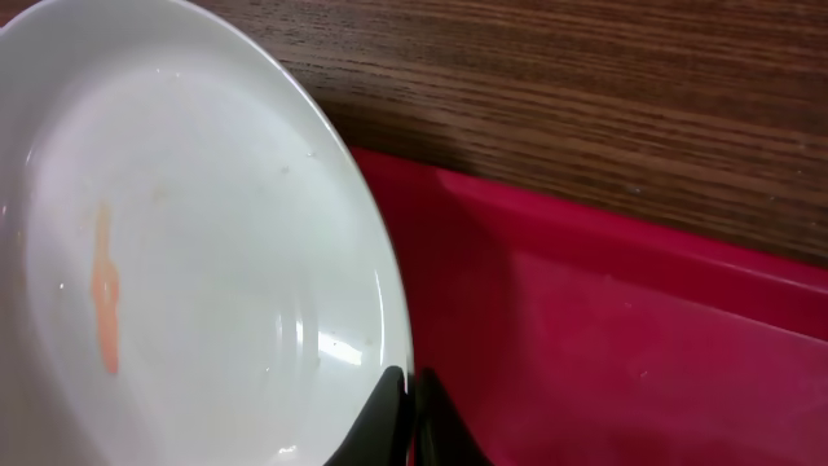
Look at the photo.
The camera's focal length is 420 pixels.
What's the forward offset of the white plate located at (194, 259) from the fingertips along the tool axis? 1.8 inches.
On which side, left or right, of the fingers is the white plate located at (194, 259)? Left.
